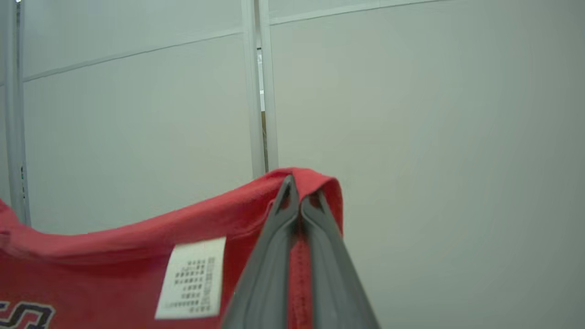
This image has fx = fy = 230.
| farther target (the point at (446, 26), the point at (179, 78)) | the point at (179, 78) |
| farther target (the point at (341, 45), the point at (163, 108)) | the point at (163, 108) |
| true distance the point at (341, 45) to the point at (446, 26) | 27.1 centimetres |
